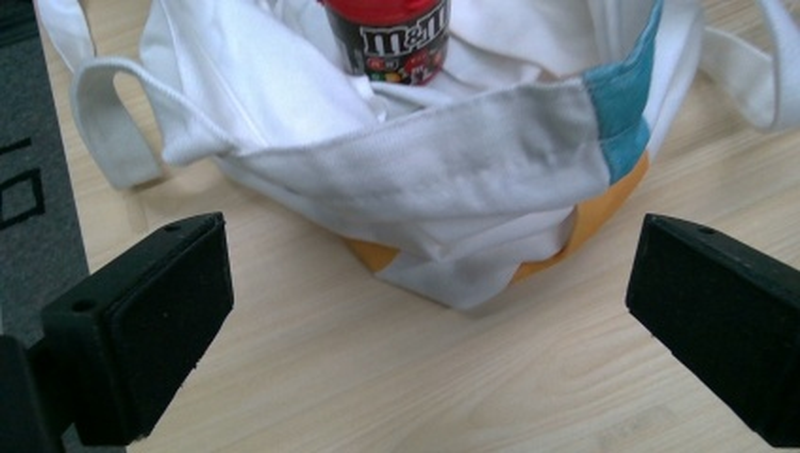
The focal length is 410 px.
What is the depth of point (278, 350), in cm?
20.5
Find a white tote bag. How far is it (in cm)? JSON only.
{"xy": [465, 172], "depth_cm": 13.1}
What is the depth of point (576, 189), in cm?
13.0
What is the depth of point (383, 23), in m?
0.185
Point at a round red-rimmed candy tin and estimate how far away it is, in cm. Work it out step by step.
Pixel: (389, 33)
Endpoints: (338, 42), (446, 42)
Size in the image = 446 − 338 = 108 px
Physical size ≈ 5.5 cm
Distance = focal length × physical size / size in the image = 410 × 5.5 / 108 = 20.9 cm
